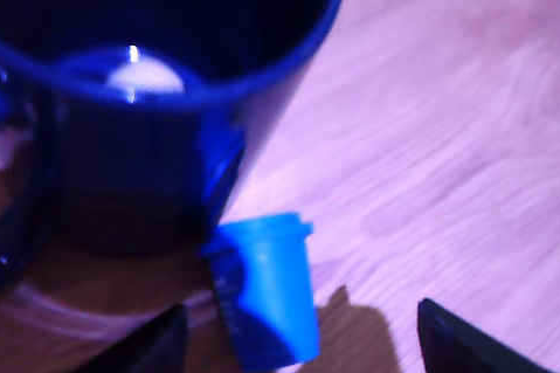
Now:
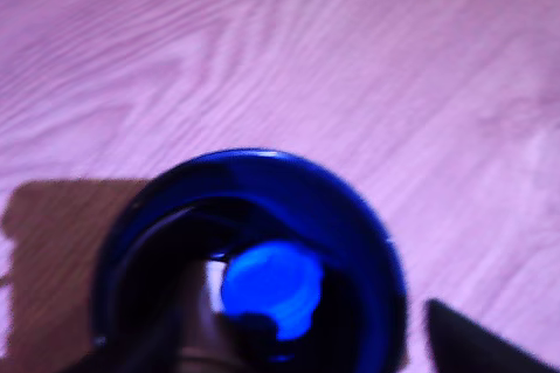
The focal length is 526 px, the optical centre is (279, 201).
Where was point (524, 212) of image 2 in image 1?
[498, 115]
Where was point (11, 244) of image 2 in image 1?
out of view
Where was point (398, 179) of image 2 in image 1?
[365, 47]
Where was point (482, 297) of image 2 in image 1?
[436, 185]
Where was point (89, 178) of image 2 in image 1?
out of view
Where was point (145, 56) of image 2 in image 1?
out of view
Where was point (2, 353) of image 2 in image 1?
out of view
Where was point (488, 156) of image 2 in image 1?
[467, 52]
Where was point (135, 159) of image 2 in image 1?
out of view
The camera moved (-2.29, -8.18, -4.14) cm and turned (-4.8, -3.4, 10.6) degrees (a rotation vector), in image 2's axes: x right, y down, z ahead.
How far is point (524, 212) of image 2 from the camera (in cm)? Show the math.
In image 1: (498, 115)
Lens distortion: small
Corrected for the turn = (498, 115) rotated by (4.8, 3.4, -10.6) degrees = (516, 22)
Parallax in y = 22 − 212 = -190 px
Pixels from centre = 22 − 201 = -179 px
Depth = (focal length × move down − pixels from centre × move ahead) ÷ parallax = (526 × (-8.18) − (-179) × (-4.14)) ÷ (-190) = (-4302.68 − 741.06) ÷ (-190) = -5043.74 ÷ (-190) = 26.5 cm
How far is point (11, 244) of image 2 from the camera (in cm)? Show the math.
In image 1: out of view, so can't triangulate
Depth by eye ≈ 22.0 cm
